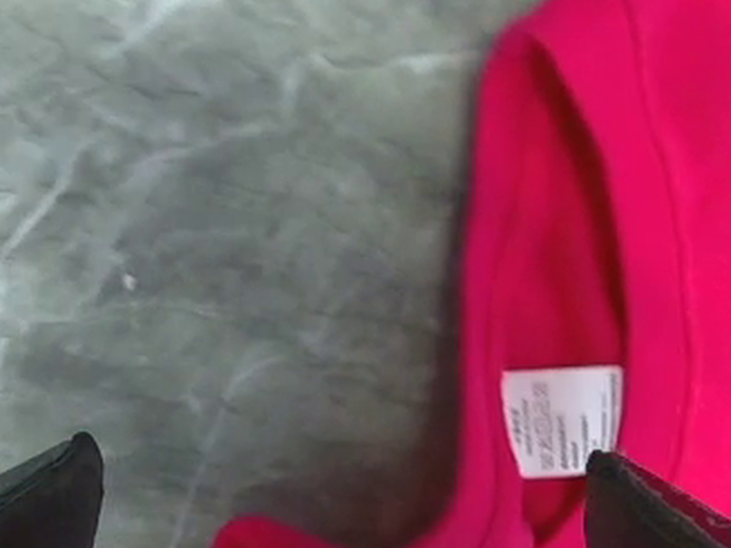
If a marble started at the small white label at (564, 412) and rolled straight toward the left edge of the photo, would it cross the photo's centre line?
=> yes
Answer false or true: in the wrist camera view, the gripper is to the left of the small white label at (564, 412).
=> true
